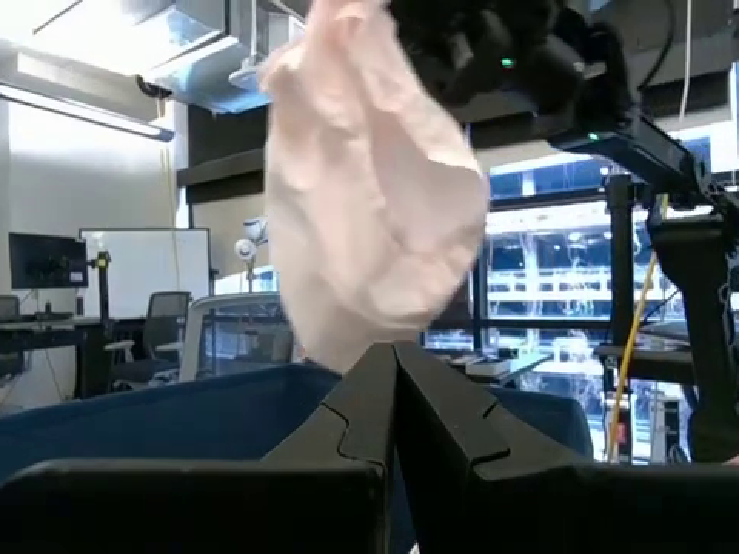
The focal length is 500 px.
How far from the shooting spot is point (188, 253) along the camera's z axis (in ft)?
8.81

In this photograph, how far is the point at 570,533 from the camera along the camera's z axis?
3.8 centimetres

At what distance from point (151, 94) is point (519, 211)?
1.93 metres

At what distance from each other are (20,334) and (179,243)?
0.93 meters

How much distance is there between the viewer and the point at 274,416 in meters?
0.35

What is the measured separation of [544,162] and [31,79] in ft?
7.69

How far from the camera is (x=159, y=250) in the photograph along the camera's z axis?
8.396ft

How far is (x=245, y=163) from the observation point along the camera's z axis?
2.69 m

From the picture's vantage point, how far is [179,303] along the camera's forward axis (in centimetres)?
248.5

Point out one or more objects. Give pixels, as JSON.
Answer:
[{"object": "shirt", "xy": [373, 202]}]

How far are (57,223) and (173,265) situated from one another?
590mm

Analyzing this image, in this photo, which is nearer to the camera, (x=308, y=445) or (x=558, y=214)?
(x=308, y=445)

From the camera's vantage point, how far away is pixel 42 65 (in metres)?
2.19

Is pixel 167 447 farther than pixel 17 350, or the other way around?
pixel 17 350

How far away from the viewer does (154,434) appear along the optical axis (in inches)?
11.39

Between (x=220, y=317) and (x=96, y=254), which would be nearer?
(x=220, y=317)

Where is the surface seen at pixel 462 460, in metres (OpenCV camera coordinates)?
(0.011, 0.022, 0.061)

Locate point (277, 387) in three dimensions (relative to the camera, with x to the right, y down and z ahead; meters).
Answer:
(-0.067, 0.081, 0.361)
